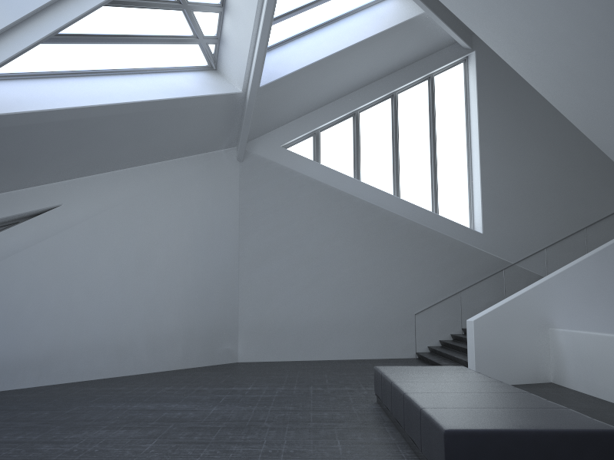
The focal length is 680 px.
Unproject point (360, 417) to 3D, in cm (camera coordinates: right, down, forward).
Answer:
(76, 265, 973)

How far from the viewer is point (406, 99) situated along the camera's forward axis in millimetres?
21552

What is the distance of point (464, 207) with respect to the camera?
21.7 metres

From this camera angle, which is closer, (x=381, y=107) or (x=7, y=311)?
(x=7, y=311)

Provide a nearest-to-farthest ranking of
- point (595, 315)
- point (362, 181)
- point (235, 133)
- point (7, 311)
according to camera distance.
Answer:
point (7, 311)
point (595, 315)
point (235, 133)
point (362, 181)

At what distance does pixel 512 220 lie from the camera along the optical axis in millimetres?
21438

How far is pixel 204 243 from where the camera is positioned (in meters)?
17.7

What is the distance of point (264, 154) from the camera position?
1945cm

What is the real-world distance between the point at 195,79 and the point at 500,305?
888 cm

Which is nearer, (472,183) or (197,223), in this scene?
(197,223)

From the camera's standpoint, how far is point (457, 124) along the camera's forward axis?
21950 millimetres

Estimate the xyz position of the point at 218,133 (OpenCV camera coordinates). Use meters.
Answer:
(-2.33, -2.56, 17.87)

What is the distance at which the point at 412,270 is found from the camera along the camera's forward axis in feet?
66.7

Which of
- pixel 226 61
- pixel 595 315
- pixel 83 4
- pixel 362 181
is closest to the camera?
pixel 83 4

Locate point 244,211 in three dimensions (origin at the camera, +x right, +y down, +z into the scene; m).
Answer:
(-1.75, -0.52, 19.13)

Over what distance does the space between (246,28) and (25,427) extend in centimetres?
1042

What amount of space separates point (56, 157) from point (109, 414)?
234 inches

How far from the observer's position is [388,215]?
799 inches

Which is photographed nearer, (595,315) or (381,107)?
(595,315)

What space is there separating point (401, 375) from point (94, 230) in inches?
312

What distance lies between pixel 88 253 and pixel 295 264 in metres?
6.55

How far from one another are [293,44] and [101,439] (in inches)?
513

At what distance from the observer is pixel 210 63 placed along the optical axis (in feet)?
56.6
